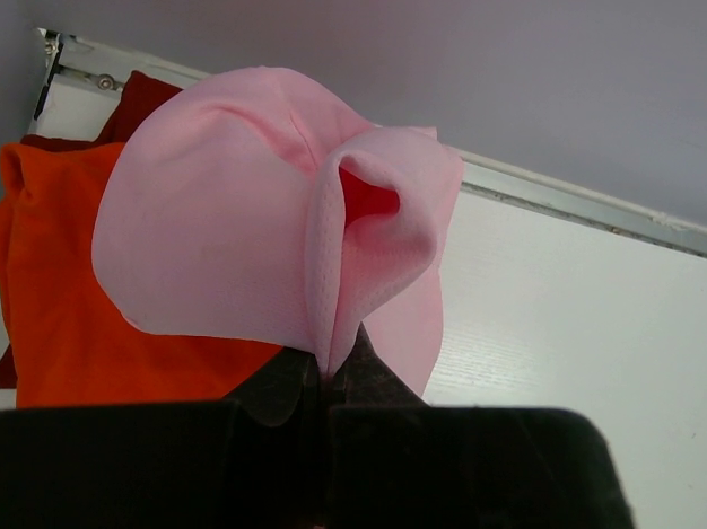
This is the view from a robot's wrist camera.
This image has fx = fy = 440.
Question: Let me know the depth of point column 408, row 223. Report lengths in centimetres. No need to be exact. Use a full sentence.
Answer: Point column 408, row 223 appears at a camera distance of 12 centimetres.

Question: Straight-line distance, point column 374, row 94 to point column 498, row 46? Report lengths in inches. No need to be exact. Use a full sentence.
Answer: The 3D distance between point column 374, row 94 and point column 498, row 46 comes to 4 inches.

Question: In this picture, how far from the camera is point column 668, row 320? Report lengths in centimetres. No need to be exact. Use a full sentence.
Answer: From the lens, point column 668, row 320 is about 46 centimetres away.

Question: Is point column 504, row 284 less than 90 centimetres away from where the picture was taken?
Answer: yes

